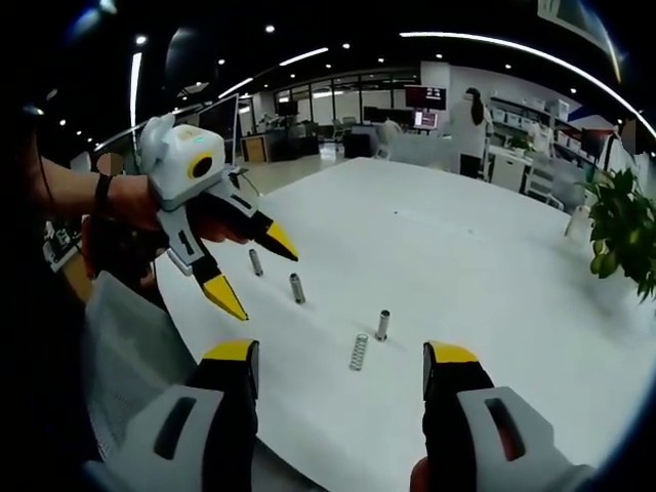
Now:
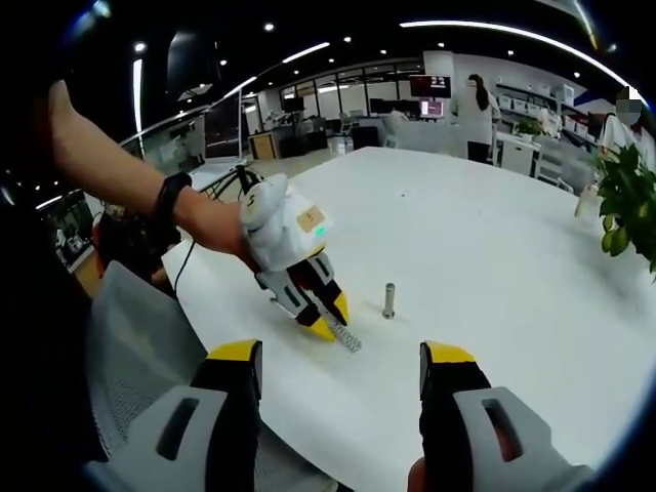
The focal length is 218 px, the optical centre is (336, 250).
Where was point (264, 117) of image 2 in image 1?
[258, 119]
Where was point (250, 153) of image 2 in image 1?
[242, 155]
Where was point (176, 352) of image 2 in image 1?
[168, 367]
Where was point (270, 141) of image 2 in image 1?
[261, 144]
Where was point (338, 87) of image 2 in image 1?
[333, 93]
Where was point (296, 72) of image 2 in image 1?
[293, 75]
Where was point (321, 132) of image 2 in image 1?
[313, 137]
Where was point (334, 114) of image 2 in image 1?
[327, 120]
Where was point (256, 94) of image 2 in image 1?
[251, 96]
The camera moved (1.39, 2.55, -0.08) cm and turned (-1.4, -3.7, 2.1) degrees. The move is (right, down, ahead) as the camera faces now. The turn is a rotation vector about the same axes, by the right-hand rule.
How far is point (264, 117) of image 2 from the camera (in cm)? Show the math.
Match in image 1: (258, 119)
Lens distortion: too large to triangulate
Depth: about 515.6 cm
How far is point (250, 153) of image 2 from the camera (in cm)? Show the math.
Match in image 1: (242, 155)
Lens distortion: too large to triangulate
Depth: about 520.2 cm
